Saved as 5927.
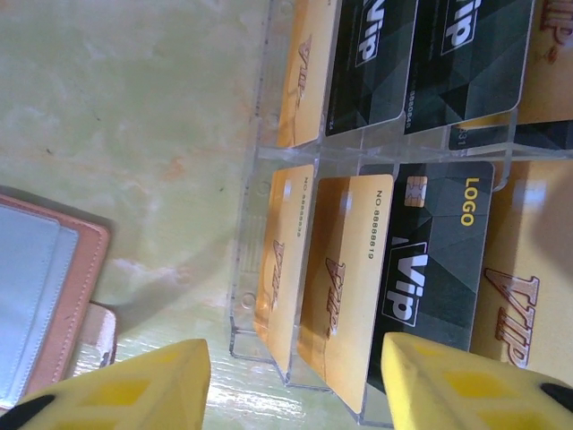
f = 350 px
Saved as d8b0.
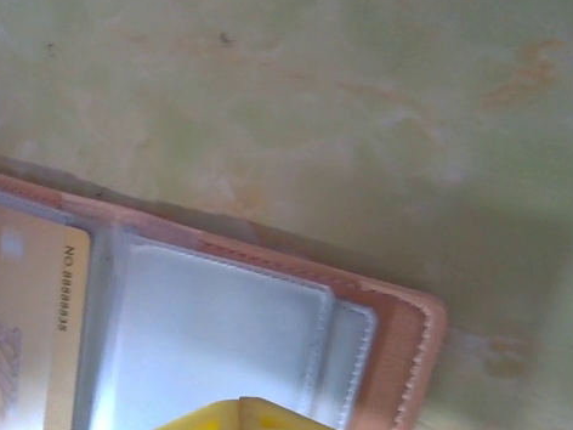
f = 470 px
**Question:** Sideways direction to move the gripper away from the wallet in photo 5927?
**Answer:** right

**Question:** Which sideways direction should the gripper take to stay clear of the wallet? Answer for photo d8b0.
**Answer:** right

